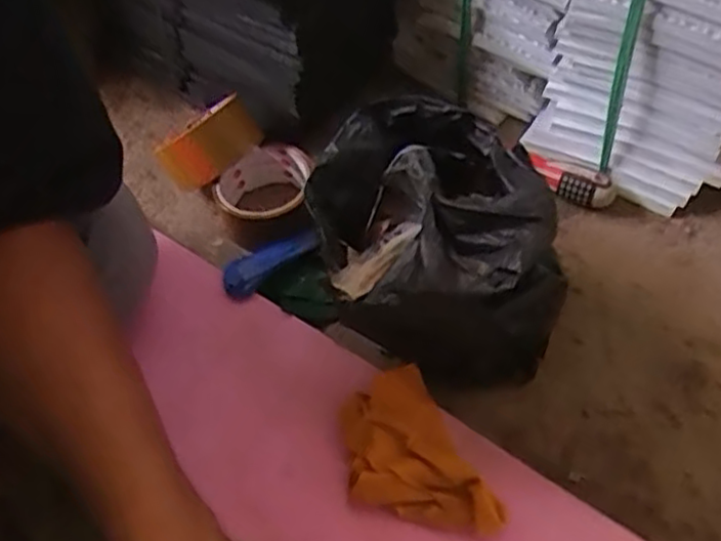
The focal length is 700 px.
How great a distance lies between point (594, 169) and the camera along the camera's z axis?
1.984 feet

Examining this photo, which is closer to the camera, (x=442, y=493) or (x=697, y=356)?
(x=442, y=493)

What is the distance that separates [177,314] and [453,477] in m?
0.25

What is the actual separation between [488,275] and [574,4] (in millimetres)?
255

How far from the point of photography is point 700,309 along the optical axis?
55.7 cm

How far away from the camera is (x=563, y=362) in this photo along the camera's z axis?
53.7cm

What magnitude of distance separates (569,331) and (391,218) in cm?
17.5

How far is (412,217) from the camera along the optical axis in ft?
1.65

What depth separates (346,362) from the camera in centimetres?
52.0

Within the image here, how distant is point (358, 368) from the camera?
0.52 metres

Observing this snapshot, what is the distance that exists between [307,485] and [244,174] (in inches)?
11.21

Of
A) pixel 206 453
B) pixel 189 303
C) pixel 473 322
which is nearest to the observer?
pixel 473 322

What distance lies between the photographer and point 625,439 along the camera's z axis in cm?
50.1

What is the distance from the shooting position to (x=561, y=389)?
525 mm

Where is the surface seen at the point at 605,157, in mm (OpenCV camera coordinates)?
(214, -99, 608)

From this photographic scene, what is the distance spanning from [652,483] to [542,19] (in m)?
0.37

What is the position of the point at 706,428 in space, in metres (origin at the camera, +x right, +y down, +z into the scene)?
(0.252, 0.115, 0.507)

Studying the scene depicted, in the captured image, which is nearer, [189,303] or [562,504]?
[562,504]

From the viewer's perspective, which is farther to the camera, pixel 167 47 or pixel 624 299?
pixel 167 47

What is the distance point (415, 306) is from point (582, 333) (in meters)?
0.19

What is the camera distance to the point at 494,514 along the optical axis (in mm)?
446

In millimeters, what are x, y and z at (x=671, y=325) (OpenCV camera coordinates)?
(245, 43, 549)

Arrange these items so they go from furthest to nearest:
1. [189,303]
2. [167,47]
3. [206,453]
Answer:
1. [167,47]
2. [189,303]
3. [206,453]
